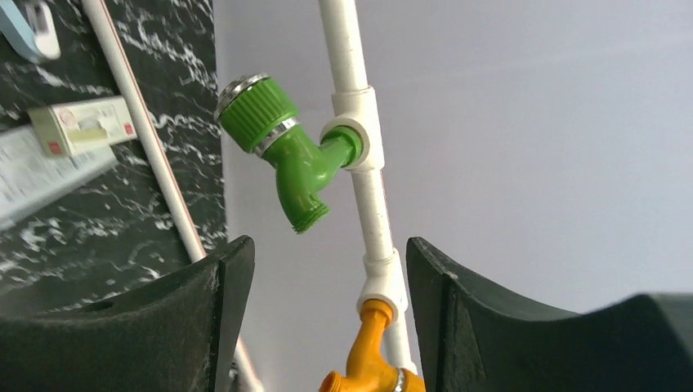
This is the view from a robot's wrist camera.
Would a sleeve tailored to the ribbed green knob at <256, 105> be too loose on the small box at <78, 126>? No
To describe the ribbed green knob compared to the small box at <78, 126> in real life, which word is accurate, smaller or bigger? Smaller
